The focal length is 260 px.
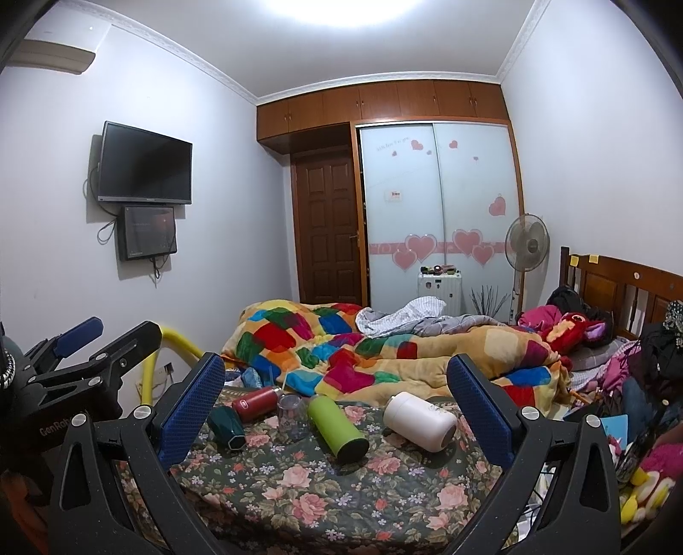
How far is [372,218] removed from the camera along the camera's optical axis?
238.2 centimetres

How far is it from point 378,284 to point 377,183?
3.132ft

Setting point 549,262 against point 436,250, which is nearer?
point 549,262

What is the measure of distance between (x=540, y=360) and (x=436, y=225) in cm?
174.4

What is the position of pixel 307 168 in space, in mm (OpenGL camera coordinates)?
(-323, 1410, -3063)

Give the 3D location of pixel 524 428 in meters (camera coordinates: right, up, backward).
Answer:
(0.063, -0.048, -0.060)

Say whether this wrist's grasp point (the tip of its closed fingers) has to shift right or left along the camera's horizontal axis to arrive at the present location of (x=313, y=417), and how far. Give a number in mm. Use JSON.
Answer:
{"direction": "left", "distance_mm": 43}

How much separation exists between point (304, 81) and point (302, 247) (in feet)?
6.501

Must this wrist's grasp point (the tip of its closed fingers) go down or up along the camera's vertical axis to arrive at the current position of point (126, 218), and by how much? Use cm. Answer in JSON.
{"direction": "up", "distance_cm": 37.1}

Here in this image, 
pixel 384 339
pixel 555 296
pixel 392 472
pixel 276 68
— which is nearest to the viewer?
pixel 392 472

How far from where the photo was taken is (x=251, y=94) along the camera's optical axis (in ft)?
7.112

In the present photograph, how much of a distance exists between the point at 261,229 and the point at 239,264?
1.842ft

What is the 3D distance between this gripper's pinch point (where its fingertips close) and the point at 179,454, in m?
0.087

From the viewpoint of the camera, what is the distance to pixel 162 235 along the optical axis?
1317 mm

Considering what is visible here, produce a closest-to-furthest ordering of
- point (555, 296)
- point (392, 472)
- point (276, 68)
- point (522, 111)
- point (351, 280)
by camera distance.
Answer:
point (392, 472) → point (555, 296) → point (522, 111) → point (276, 68) → point (351, 280)

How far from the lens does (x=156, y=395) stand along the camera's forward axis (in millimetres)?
1253

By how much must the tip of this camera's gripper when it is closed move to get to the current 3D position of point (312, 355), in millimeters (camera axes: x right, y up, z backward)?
(-89, -270, -950)

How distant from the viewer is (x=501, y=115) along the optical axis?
5.867 ft

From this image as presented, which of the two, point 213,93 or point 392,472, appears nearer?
point 392,472

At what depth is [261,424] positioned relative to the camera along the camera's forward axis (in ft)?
1.787

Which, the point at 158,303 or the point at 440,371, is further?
the point at 158,303

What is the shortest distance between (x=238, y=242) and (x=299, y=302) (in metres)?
1.344

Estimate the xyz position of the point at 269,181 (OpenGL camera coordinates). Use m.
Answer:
(-0.729, 1.161, -2.818)

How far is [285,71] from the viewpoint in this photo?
1841 millimetres

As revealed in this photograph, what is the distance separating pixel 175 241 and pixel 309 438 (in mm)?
1443

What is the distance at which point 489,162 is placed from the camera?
1.946 meters

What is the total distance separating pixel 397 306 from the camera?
243.9 cm
